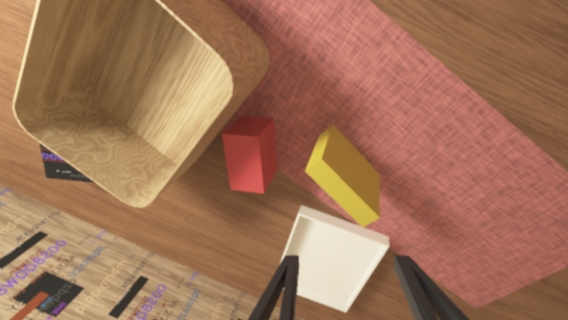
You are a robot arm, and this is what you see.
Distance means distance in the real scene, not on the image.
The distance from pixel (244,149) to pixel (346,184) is 11.9 cm.
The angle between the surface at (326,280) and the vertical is 90 deg.
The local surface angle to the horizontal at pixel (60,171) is 25 deg.
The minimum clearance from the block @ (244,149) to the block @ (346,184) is 5.6 cm.
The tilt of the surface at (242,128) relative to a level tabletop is 90 deg.
